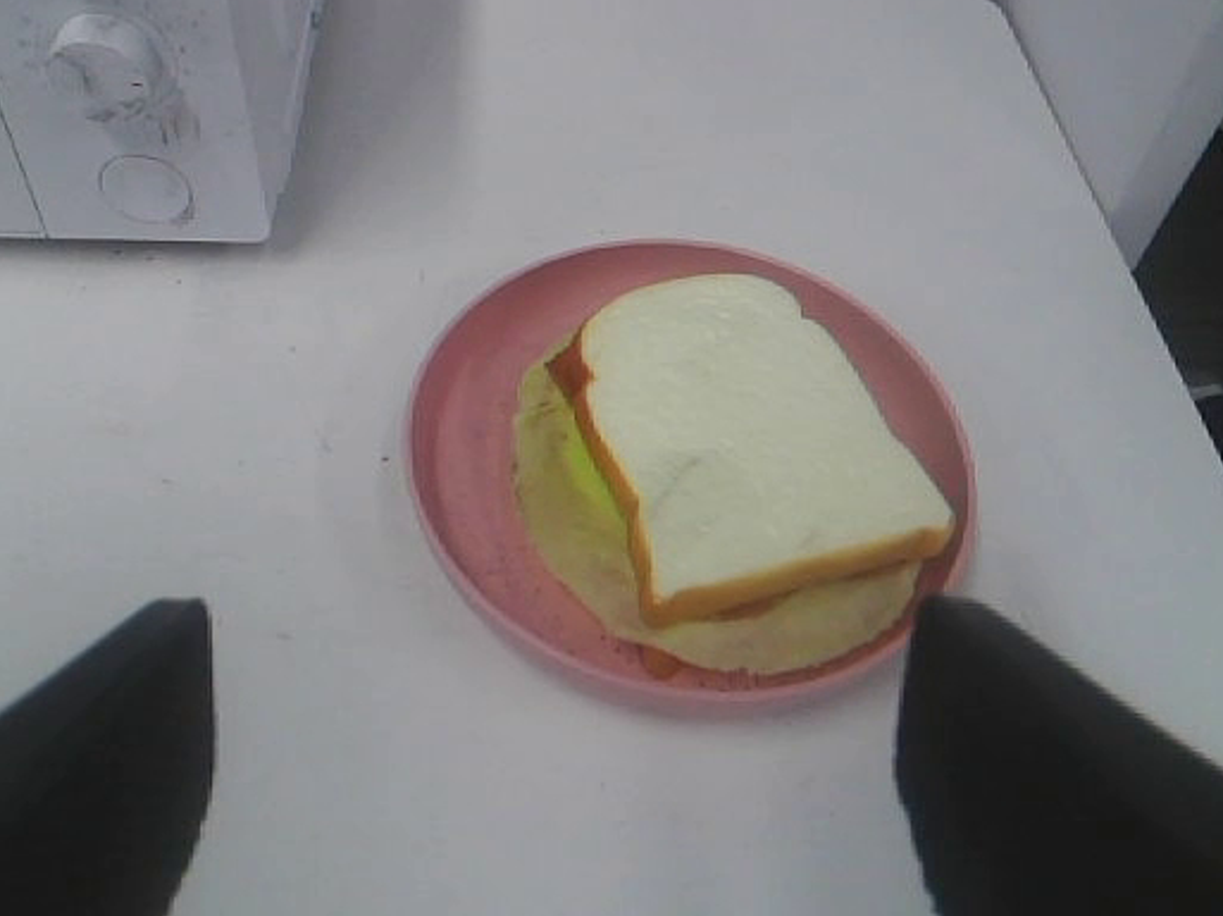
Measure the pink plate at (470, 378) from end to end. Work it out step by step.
True span ≈ 20.5 cm
Opposite edges: (411, 475), (971, 475)
Span in pixels = 971 - 411 = 560 px
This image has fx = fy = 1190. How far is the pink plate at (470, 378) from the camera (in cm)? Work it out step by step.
Depth = focal length × true span / span in pixels = 1190 × 20.5 / 560 = 43.6 cm
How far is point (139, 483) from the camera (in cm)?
45.2
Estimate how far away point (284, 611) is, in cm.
42.1
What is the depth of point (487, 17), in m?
0.664
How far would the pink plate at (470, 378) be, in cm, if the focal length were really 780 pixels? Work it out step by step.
Depth = focal length × true span / span in pixels = 780 × 20.5 / 560 = 28.6 cm
